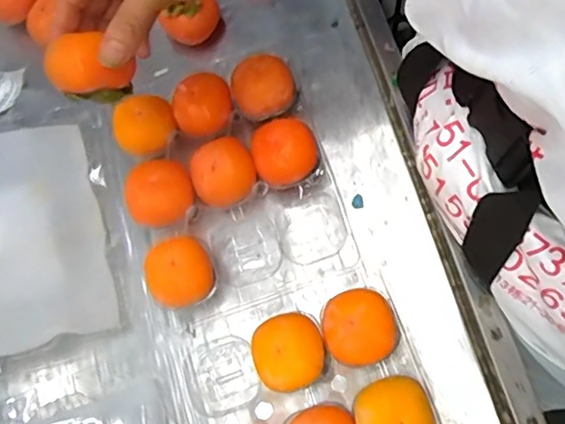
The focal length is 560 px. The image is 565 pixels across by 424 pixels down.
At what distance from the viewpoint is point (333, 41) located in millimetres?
523

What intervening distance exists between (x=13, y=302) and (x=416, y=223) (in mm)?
327

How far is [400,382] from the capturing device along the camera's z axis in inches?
15.32

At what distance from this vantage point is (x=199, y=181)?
1.477 ft

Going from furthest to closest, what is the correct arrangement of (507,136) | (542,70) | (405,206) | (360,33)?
(360,33) → (405,206) → (507,136) → (542,70)

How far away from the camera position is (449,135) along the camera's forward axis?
1.174 feet

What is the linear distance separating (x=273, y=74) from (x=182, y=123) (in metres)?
0.089

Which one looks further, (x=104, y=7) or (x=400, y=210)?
(x=400, y=210)

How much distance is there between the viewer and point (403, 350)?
1.398 feet

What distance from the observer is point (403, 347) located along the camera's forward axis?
42.6cm

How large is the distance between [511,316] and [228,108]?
0.908 ft

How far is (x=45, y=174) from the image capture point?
48.8 cm

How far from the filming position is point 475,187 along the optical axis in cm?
34.3

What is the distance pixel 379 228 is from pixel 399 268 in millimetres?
38

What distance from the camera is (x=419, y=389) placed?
0.385m

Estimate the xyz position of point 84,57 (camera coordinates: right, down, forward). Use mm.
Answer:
(-122, -95, 349)

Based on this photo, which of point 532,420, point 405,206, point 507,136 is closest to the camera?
point 507,136

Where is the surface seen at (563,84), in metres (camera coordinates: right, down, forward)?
(0.108, -0.049, 0.208)

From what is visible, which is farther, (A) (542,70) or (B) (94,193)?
(B) (94,193)

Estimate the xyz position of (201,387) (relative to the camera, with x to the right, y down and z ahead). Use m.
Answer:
(-0.063, 0.137, 0.437)

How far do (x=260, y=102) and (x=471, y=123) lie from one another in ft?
0.622

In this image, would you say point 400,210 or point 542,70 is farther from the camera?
point 400,210

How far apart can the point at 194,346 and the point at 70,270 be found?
12.0 centimetres
